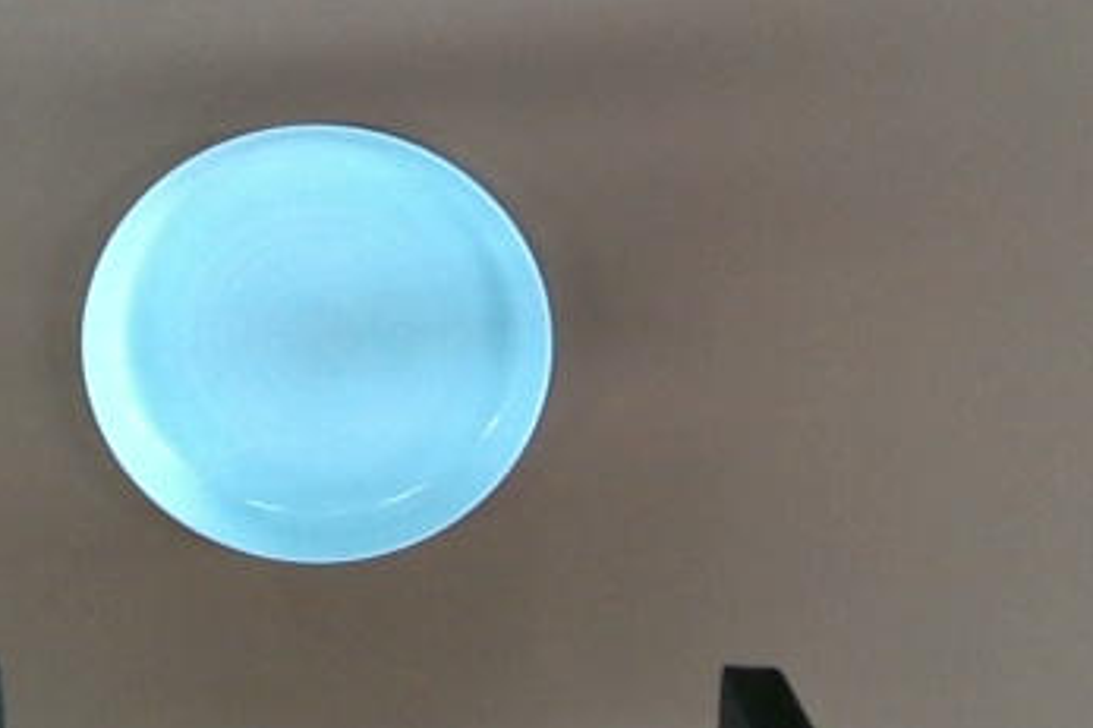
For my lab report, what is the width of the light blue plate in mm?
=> Maybe 185 mm.
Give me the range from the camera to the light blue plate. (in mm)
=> About 496 mm.
